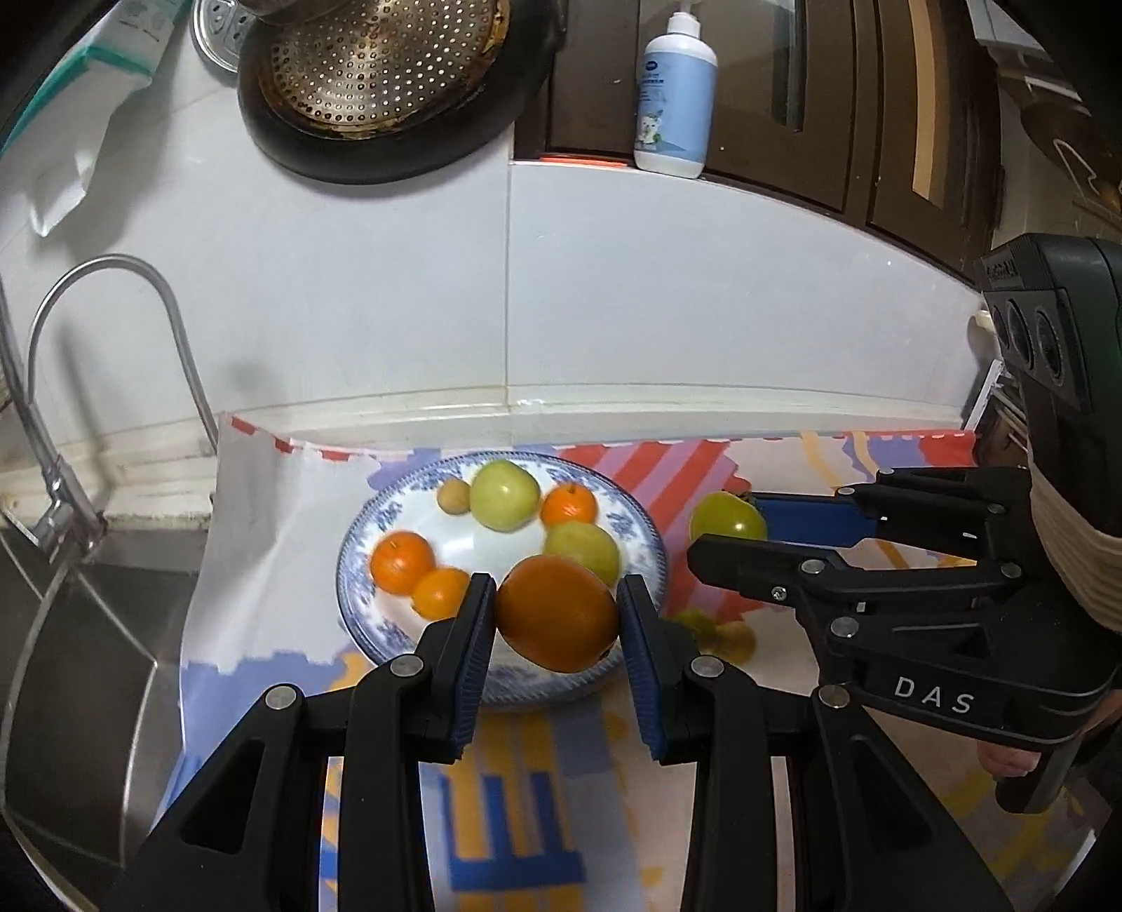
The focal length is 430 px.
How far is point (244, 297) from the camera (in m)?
0.259
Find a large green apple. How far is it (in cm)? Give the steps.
Pixel: (504, 498)
Edge pixels: (473, 479), (534, 515)
Size in the image = sqrt((534 - 473)^2 + (515 - 479)^2) = 71 px
Physical size: about 4.8 cm
Depth = focal length * physical size / size in the image = 430 * 4.8 / 71 = 29.1 cm
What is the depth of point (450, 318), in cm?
31.2
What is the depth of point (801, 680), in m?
0.215
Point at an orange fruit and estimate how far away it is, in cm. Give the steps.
Pixel: (555, 612)
Edge pixels: (505, 579), (609, 648)
Size in the image = sqrt((609 - 505)^2 + (648 - 579)^2) = 125 px
Physical size: about 3.3 cm
Depth = focal length * physical size / size in the image = 430 * 3.3 / 125 = 11.4 cm
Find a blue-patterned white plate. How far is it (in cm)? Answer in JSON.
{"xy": [383, 621], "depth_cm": 22.9}
